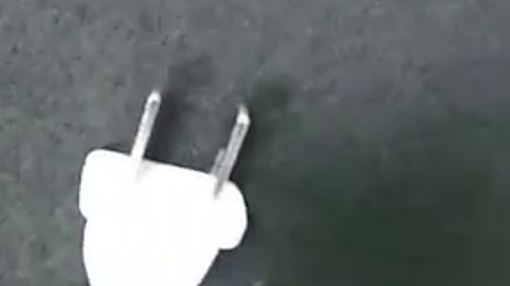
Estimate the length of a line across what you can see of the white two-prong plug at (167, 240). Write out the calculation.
Physical size: about 2.4 cm
Endpoints: (84, 239), (238, 242)
Size in pixels = sqrt((238 - 84)^2 + (242 - 239)^2) = 154 px
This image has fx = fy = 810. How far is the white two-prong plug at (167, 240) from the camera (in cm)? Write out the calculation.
Depth = focal length * physical size / size in pixels = 810 * 2.4 / 154 = 12.6 cm
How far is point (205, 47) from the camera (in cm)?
11.1
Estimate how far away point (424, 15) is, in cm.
10.7
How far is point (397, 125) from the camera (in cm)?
11.5
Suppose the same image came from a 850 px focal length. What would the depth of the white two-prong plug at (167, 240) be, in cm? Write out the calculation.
Depth = focal length * physical size / size in pixels = 850 * 2.4 / 154 = 13.2 cm
